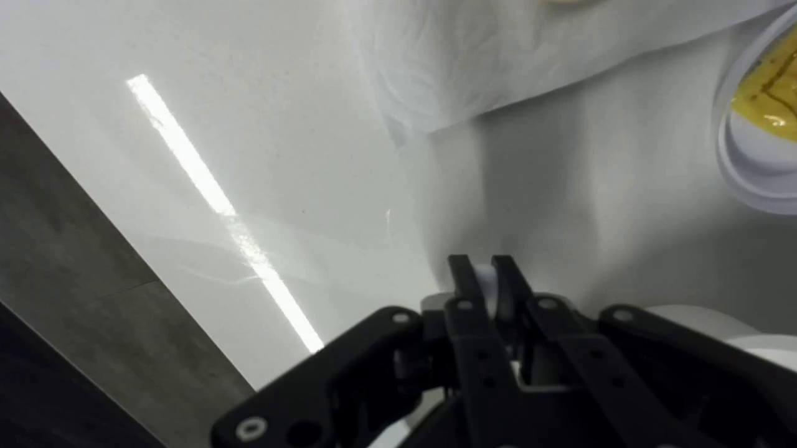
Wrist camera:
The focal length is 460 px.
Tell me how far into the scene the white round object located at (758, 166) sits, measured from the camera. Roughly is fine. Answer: 19 centimeters
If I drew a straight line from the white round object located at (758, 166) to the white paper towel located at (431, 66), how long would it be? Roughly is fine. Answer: 15 centimeters
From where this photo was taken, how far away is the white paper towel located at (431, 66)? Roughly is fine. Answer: 16 centimeters
